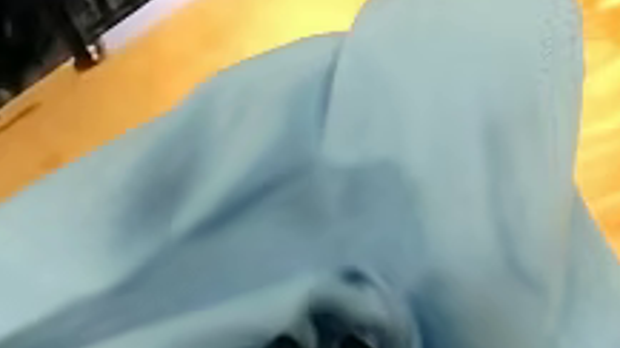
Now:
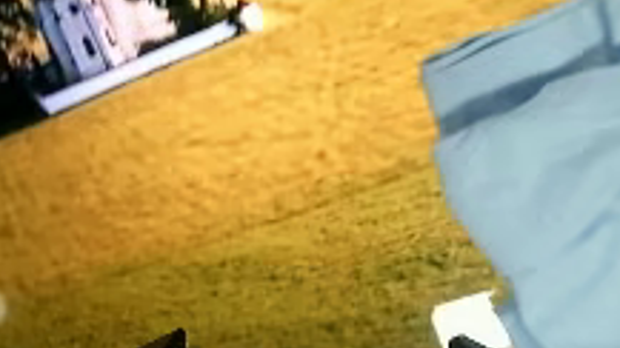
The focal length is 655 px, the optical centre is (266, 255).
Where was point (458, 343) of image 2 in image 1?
on the gripper
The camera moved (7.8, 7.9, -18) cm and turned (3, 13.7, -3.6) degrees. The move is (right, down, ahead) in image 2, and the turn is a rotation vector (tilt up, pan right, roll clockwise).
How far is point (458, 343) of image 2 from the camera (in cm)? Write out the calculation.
In image 1: it moves with the camera, so can't triangulate
Depth ~ 16.0 cm
